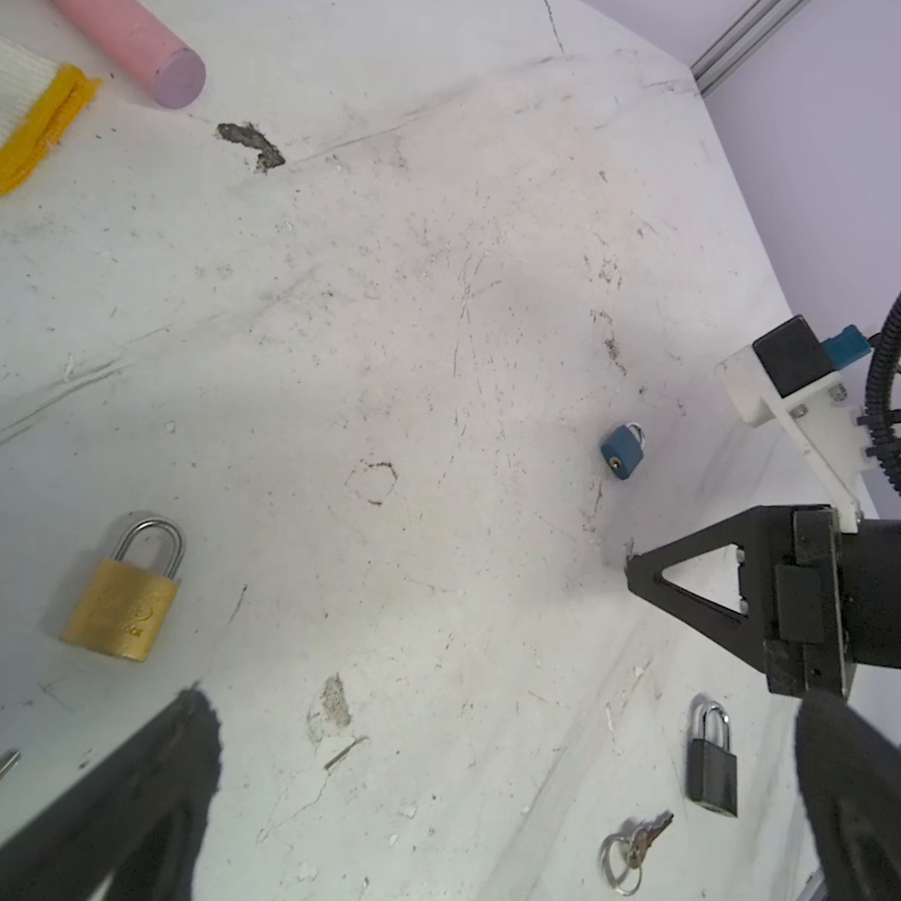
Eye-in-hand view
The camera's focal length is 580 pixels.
Would a camera move just long enough to touch the pink handle be too short to touch the blue padlock at (623, 447)? yes
Looking through the camera, which side of the white knit glove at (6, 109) does the pink handle sit on, right or left? right
With x increasing toward the image's left edge, which of the pink handle or the blue padlock at (623, 447) has the larger x? the pink handle
If the image were mirrored left to right before planning, on which side, left or right, would the white knit glove appear? right
If depth is the z coordinate along the optical axis, pointing away from the lens, is the depth of the blue padlock at (623, 447) higher than that of the white knit glove? yes
If you cropped rows off the bottom of the photo one at a time, which of the pink handle or the brass padlock at (125, 601) would disappear first? the brass padlock
